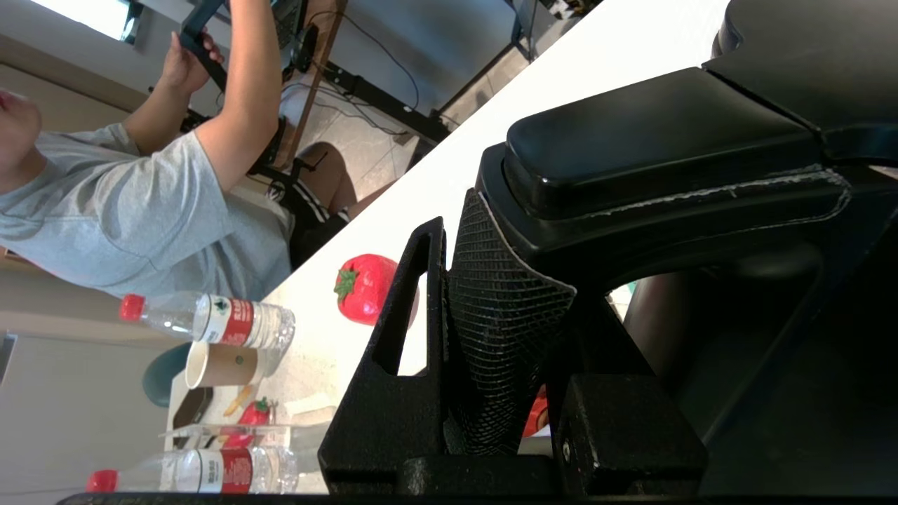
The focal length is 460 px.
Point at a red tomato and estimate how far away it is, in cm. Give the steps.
Pixel: (366, 274)
Edges: (350, 319), (373, 255)
Apparent size = √((373 - 350)² + (319 - 255)²) = 68 px
True size ≈ 7.0 cm
Distance from the camera = focal length × true size / apparent size = 460 × 7.0 / 68 = 47.4 cm
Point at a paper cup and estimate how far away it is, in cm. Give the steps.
Pixel: (222, 365)
Edges: (186, 365), (258, 365)
Apparent size = 258 - 186 = 72 px
True size ≈ 10.5 cm
Distance from the camera = focal length × true size / apparent size = 460 × 10.5 / 72 = 67.1 cm
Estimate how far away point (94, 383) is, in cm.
172.3
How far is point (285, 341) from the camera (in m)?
0.658
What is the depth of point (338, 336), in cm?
57.0
